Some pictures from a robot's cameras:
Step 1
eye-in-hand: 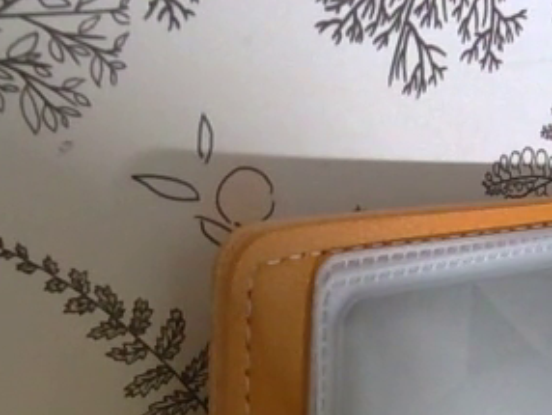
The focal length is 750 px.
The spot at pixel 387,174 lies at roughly 96 mm from the camera.
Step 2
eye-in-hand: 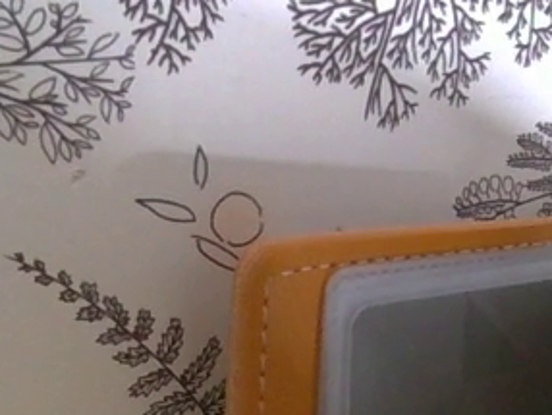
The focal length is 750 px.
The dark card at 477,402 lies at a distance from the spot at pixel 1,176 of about 69 mm.
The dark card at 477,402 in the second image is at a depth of 104 mm.
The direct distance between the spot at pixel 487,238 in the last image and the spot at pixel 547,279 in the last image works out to 13 mm.
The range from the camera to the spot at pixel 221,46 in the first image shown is 84 mm.
